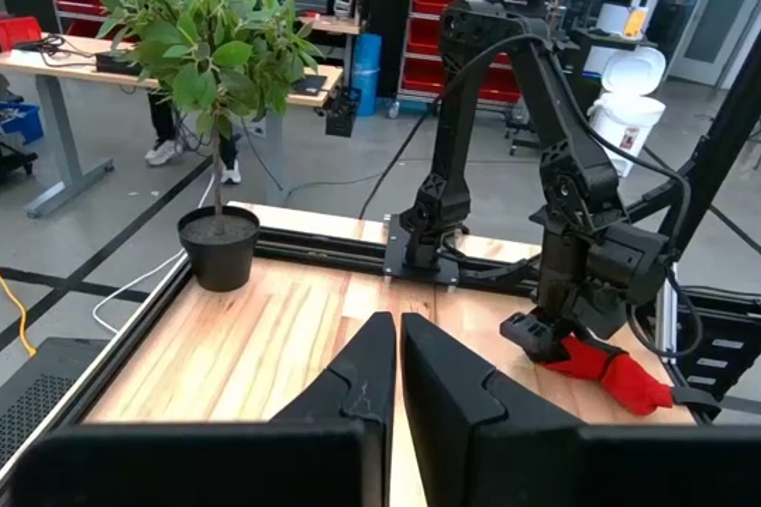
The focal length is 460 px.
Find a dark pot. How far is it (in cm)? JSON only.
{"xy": [220, 254], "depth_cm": 65.7}
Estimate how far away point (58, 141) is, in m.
2.528
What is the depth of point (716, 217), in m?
3.223
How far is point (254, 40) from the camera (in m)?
0.519
